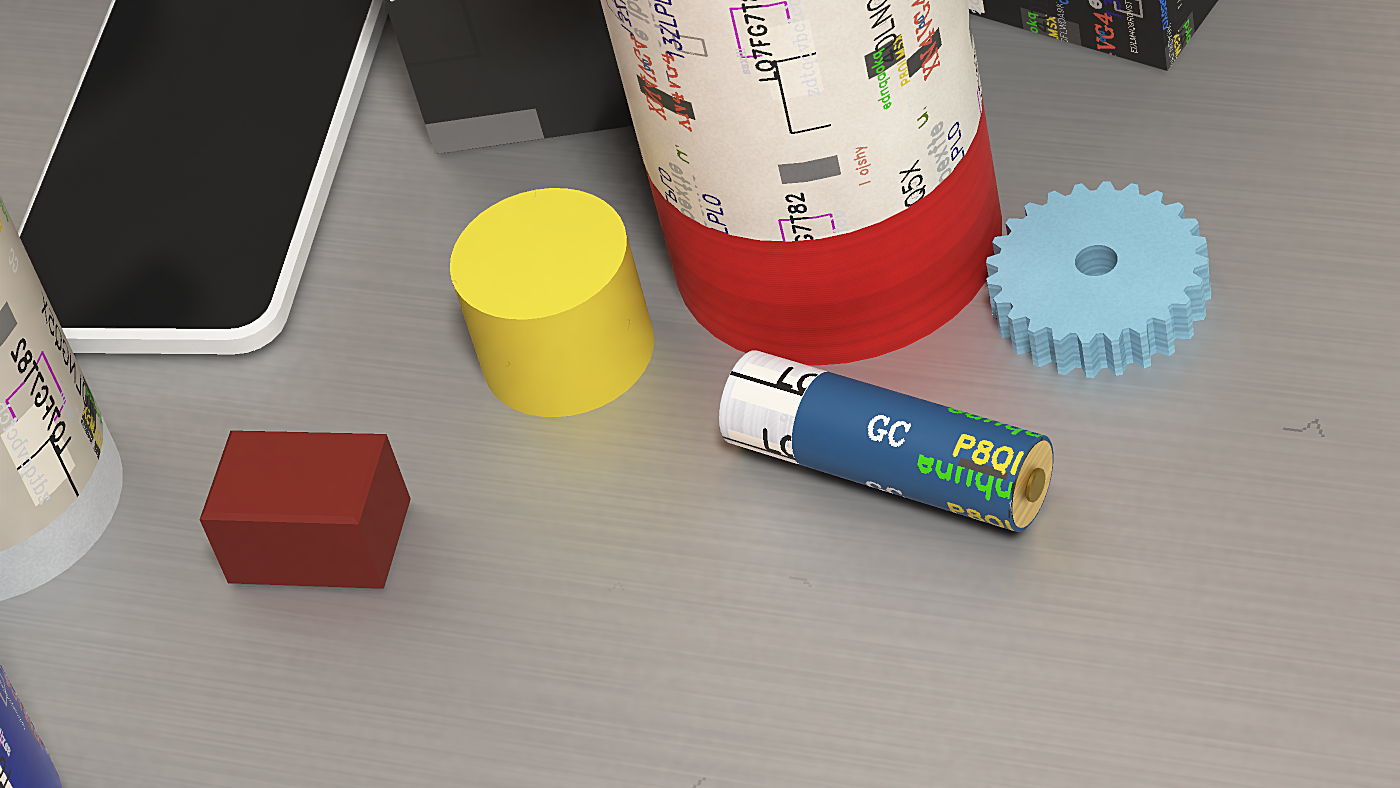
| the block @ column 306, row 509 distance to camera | 0.736 m |
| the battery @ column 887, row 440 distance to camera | 0.727 m |
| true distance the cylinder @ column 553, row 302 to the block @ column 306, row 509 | 0.070 m |
